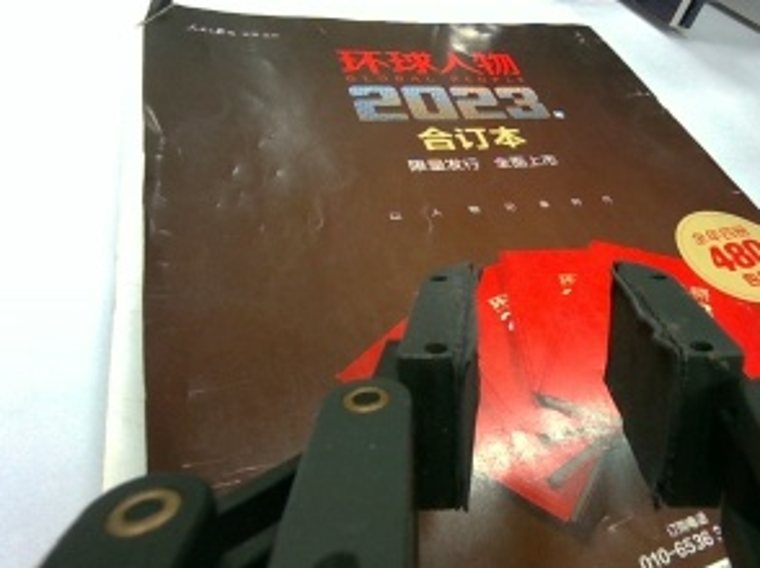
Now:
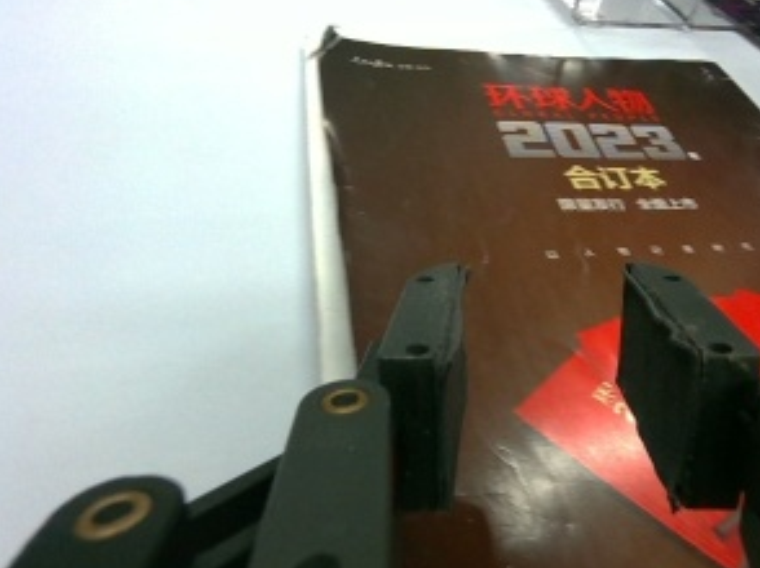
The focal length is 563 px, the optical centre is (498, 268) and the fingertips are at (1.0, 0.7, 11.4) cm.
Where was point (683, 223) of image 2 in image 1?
[542, 179]
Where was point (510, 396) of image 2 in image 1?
[336, 360]
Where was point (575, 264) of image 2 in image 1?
[419, 224]
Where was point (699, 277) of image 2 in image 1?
[553, 231]
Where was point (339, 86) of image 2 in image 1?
[169, 54]
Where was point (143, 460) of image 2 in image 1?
out of view
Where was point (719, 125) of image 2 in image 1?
[588, 85]
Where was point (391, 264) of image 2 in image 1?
[209, 232]
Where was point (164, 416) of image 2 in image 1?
out of view
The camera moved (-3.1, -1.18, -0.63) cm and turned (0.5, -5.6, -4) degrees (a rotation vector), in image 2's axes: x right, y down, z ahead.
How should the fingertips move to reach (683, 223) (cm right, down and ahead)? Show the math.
Same point in image 1: (542, 179)
Lens distortion: small
Corrected for the turn = (542, 179) rotated by (-0.5, 5.6, 4) degrees = (604, 188)
Parallax in x = 604 - 683 = -79 px
Pixels from centre = 604 - 498 = 106 px
Depth = (focal length × move right - pixels from centre × move ahead) / parallax = (563 × (-3.1) - 106 × (-0.63)) / (-79) = (-1745.3 - (-66.78)) / (-79) = -1678.52 / (-79) = 21.2 cm
Right of the camera = (x - centre x) × depth / focal length = (683 - 498) × 21.2 / 563 = 7.0 cm
Down from the camera = (y - centre y) × depth / focal length = (223 - 268) × 21.2 / 563 = -1.7 cm
From the fingertips = (right, down, depth) - fingertips = (7.0, -1.7, 21.2) - (1.0, 0.7, 11.4) = (6.0, -2.4, 9.8) cm
If I closed now, would that point be between the fingertips? no
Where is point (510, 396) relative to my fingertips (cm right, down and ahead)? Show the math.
Same point in image 1: (336, 360)
Lens distortion: small
Corrected for the turn = (336, 360) rotated by (-0.5, 5.6, 4) degrees = (388, 353)
Parallax in x = 388 - 510 = -122 px
Pixels from centre = 388 - 498 = -110 px
Depth = (focal length × move right - pixels from centre × move ahead) / parallax = (563 × (-3.1) - (-110) × (-0.63)) / (-122) = (-1745.3 - 69.3) / (-122) = -1814.6 / (-122) = 14.9 cm
Right of the camera = (x - centre x) × depth / focal length = (510 - 498) × 14.9 / 563 = 0.3 cm
Down from the camera = (y - centre y) × depth / focal length = (396 - 268) × 14.9 / 563 = 3.4 cm
From the fingertips = (right, down, depth) - fingertips = (0.3, 3.4, 14.9) - (1.0, 0.7, 11.4) = (-0.7, 2.7, 3.5) cm
If I closed now, would that point be between the fingertips? no
